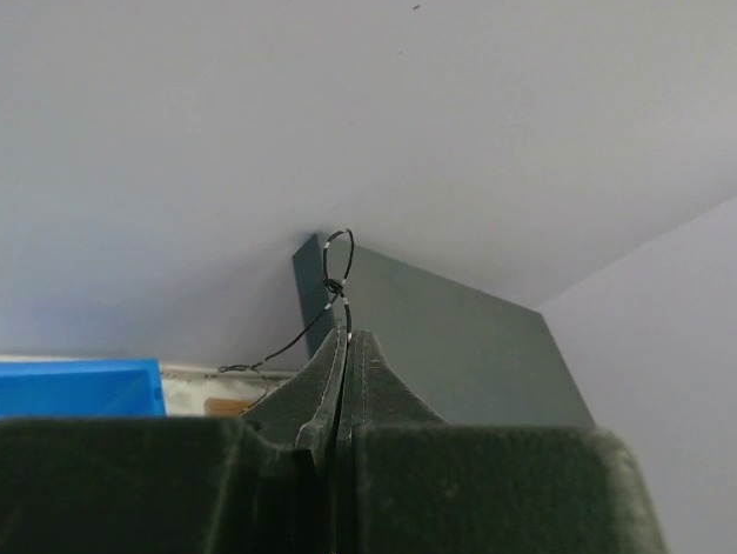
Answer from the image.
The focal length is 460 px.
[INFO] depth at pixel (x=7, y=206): 12.5in
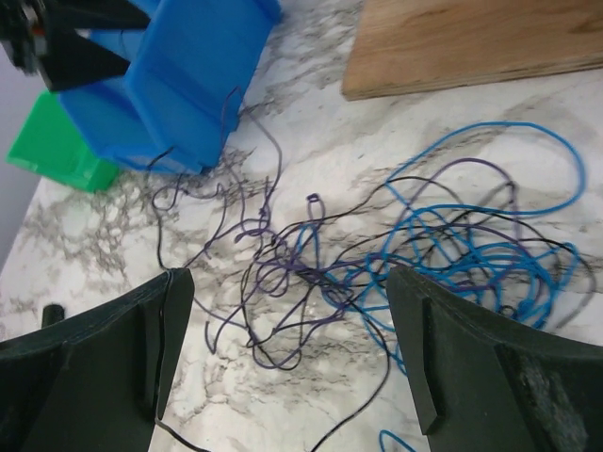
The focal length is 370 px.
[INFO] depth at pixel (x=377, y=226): 9.8in
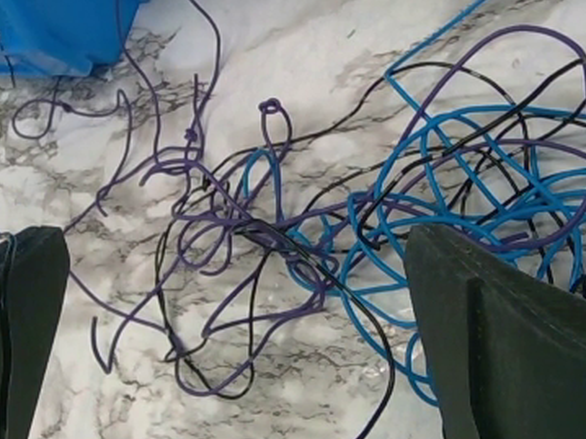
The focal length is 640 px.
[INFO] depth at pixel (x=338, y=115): 10.7in
